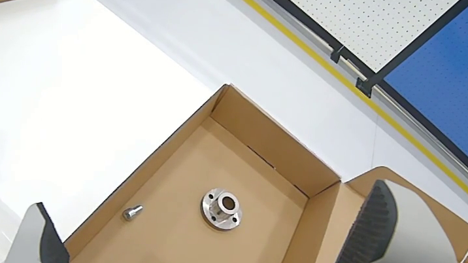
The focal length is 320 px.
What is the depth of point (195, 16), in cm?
148.5
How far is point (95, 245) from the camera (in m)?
0.314
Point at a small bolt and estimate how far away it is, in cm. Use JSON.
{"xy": [131, 214], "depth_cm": 33.3}
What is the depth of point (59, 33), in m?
0.410
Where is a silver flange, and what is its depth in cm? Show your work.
Location: (220, 203)
Endpoints: (215, 189), (226, 231)
Size in pixels = sqrt((226 - 215)**2 + (231 - 189)**2) = 43 px
Physical size ~ 5.2 cm
Depth = focal length * physical size / size in pixels = 320 * 5.2 / 43 = 38.7 cm
